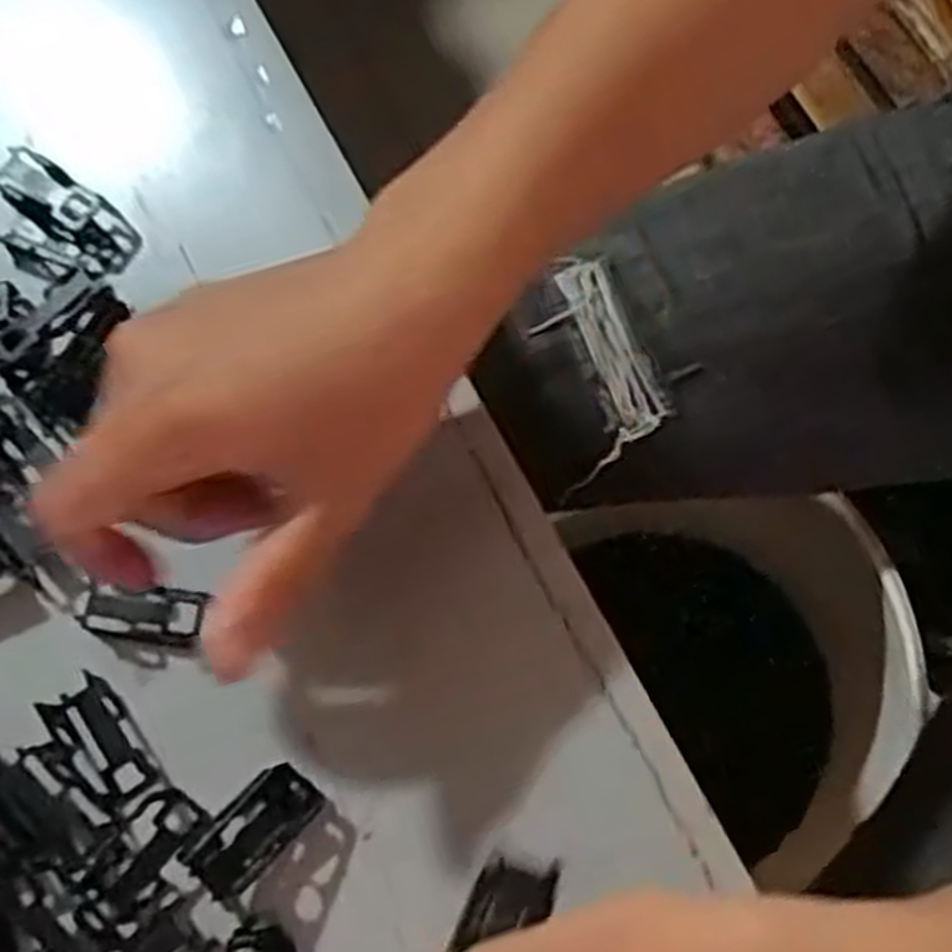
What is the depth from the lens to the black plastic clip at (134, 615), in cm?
32.5
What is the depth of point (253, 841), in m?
0.31
